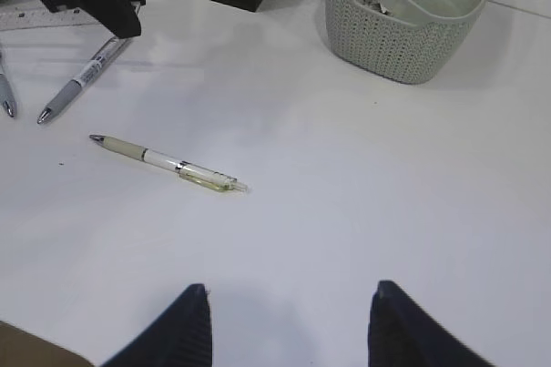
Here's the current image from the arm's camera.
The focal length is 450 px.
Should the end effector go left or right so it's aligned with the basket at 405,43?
right
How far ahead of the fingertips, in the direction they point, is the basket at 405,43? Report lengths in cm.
about 35 cm
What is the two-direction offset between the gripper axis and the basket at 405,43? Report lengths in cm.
right: 12 cm, up: 3 cm
